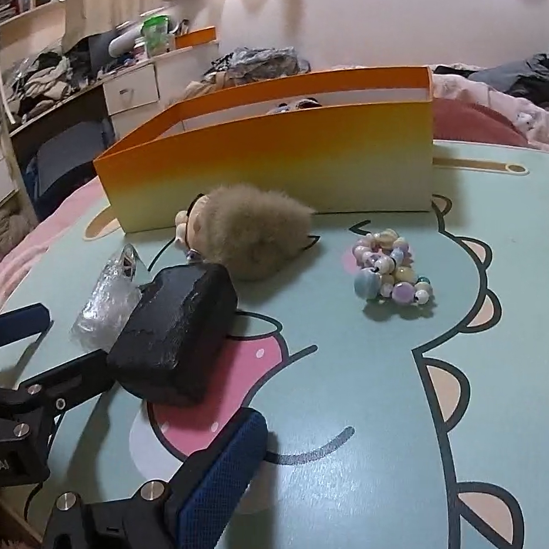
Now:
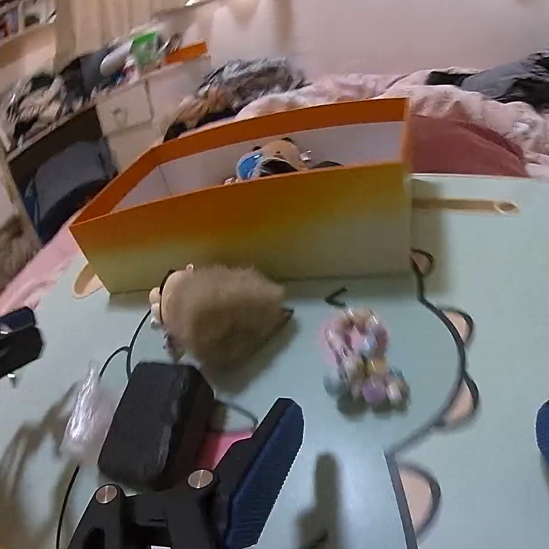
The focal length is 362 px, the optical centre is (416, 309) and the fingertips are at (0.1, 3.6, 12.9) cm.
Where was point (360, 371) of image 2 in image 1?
[390, 274]
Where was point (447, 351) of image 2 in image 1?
[468, 270]
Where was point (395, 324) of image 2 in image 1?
[418, 247]
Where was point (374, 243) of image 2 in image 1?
[400, 178]
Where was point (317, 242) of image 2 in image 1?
[344, 176]
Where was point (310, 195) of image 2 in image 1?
[340, 129]
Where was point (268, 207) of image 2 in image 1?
[298, 140]
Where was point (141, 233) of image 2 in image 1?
[169, 167]
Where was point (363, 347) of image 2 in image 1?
[391, 256]
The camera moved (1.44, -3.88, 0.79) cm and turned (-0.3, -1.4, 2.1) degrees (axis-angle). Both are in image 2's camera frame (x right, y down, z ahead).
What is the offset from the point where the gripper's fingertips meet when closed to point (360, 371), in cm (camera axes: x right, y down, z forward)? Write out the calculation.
Match in image 1: (390, 274)
Lens distortion: small
Corrected for the turn = (390, 274) rotated by (0.3, 1.4, -2.1) degrees = (398, 273)
Parallax in y = 273 - 371 = -98 px
Pixels from centre = 273 - 309 = -36 px
Depth = (focal length * move down - pixels from centre * move ahead) / parallax = (362 * (-3.88) - (-36) * 0.79) / (-98) = (-1404.56 - (-28.44)) / (-98) = -1376.12 / (-98) = 14.0 cm
Right of the camera = (x - centre x) * depth / focal length = (360 - 416) * 14.0 / 362 = -2.2 cm
Down from the camera = (y - centre y) * depth / focal length = (371 - 309) * 14.0 / 362 = 2.4 cm
From the fingertips = (right, down, depth) - fingertips = (-2.2, 2.4, 14.0) - (0.1, 3.6, 12.9) = (-2.3, -1.2, 1.1) cm
Between the fingers? maybe
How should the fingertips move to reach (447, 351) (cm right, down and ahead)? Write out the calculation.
Match in image 1: (468, 270)
Lens distortion: small
Corrected for the turn = (468, 270) rotated by (0.3, 1.4, -2.1) degrees = (476, 266)
Parallax in y = 266 - 351 = -85 px
Pixels from centre = 266 - 309 = -43 px
Depth = (focal length * move down - pixels from centre * move ahead) / parallax = (362 * (-3.88) - (-43) * 0.79) / (-85) = (-1404.56 - (-33.97)) / (-85) = -1370.59 / (-85) = 16.1 cm
Right of the camera = (x - centre x) * depth / focal length = (447 - 416) * 16.1 / 362 = 1.4 cm
Down from the camera = (y - centre y) * depth / focal length = (351 - 309) * 16.1 / 362 = 1.9 cm
From the fingertips = (right, down, depth) - fingertips = (1.4, 1.9, 16.1) - (0.1, 3.6, 12.9) = (1.3, -1.7, 3.2) cm
Between the fingers? no
